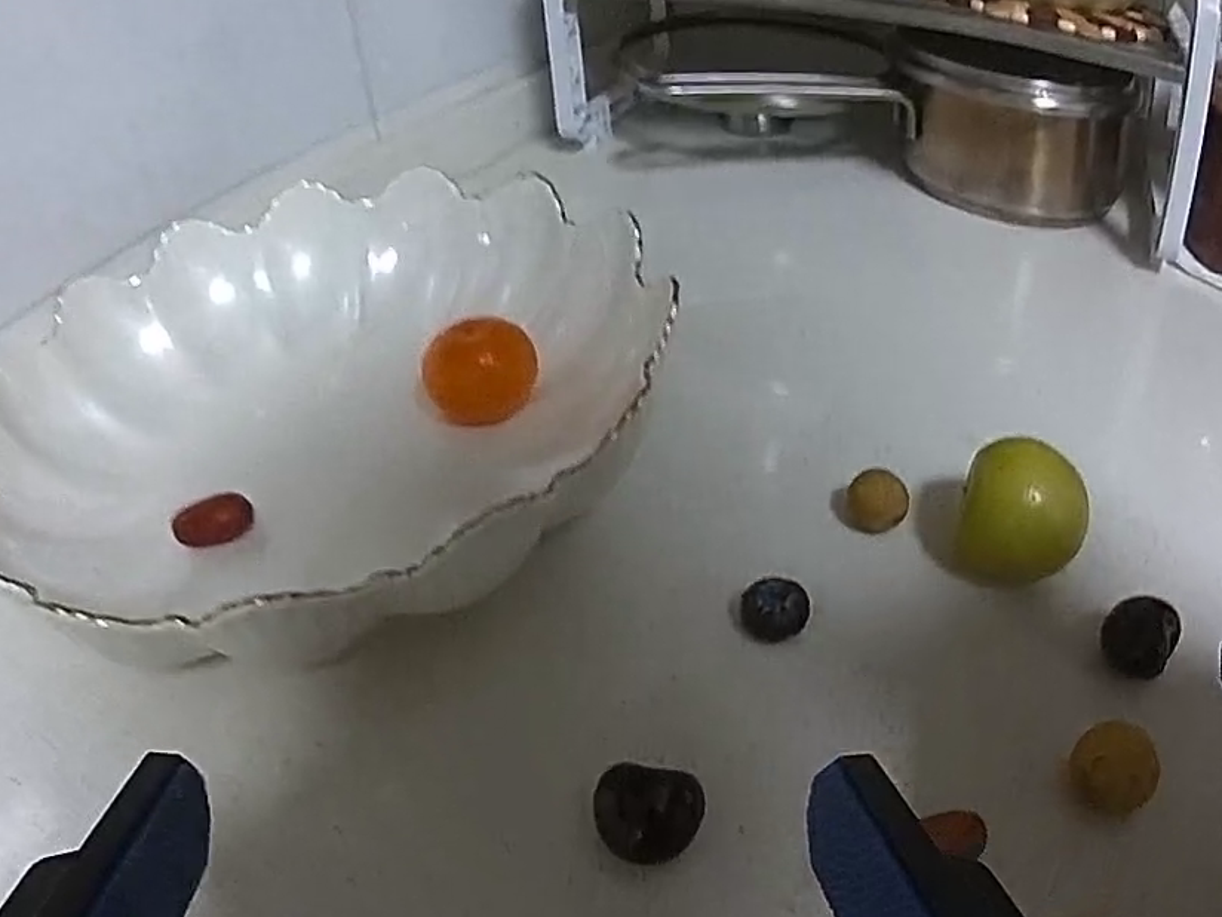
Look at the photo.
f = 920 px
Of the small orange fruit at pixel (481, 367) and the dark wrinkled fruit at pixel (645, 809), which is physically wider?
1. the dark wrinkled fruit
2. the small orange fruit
2
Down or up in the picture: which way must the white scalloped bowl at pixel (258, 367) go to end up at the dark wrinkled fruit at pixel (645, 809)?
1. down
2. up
1
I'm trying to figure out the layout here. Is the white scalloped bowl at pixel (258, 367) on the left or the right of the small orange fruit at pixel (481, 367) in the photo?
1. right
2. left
2
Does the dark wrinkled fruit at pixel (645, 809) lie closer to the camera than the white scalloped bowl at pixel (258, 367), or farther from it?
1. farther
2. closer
2
